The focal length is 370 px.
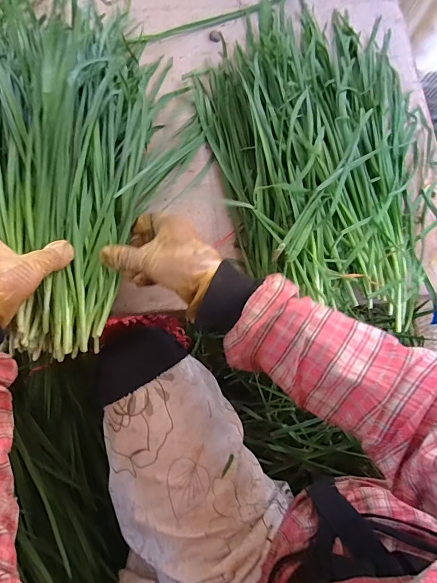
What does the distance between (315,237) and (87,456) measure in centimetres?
45.1

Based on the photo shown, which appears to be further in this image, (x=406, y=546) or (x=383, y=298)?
(x=383, y=298)

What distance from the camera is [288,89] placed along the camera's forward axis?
1.700ft

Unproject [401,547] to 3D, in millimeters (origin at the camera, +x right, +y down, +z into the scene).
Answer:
(173, 245, 354)

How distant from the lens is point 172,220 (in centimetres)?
34.9

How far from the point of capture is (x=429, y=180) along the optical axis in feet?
1.77

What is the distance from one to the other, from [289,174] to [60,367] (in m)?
0.43

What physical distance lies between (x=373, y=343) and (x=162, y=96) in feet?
1.42

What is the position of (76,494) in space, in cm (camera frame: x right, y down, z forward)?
(-21.1, 29.9, 50.8)

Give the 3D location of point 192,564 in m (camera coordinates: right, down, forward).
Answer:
(-0.028, 0.288, 0.369)

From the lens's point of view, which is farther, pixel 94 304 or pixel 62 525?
pixel 62 525

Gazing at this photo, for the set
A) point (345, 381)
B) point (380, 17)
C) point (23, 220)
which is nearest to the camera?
point (345, 381)

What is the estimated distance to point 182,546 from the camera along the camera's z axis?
374mm

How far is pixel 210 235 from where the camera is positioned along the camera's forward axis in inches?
19.00

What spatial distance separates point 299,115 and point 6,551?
1.753 ft

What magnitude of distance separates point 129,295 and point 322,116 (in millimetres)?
332

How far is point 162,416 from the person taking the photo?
0.38 meters

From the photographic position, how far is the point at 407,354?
11.86 inches

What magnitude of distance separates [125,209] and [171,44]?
31.0 centimetres

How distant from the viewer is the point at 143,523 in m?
0.38

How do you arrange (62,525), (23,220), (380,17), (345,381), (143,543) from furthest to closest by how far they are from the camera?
(380,17)
(62,525)
(143,543)
(23,220)
(345,381)

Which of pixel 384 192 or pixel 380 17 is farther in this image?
pixel 380 17

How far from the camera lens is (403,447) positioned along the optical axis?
29.0 cm
